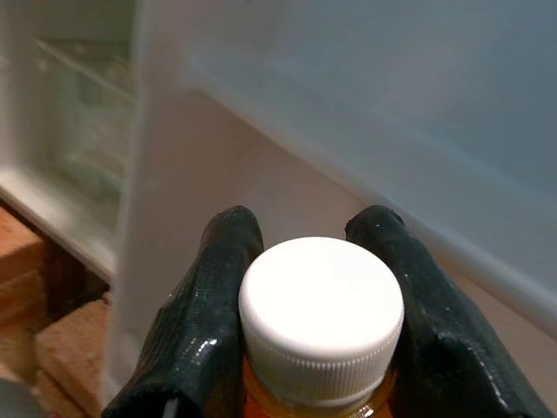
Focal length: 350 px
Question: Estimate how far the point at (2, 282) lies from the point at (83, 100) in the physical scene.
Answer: 12.4in

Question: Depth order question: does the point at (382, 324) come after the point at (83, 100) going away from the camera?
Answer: No

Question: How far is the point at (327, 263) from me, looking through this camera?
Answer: 2.6in

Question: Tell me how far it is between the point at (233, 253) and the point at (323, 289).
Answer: 0.8in

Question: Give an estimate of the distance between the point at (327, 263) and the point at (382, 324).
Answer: 0.6in

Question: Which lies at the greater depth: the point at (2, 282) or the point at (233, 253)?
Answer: The point at (2, 282)

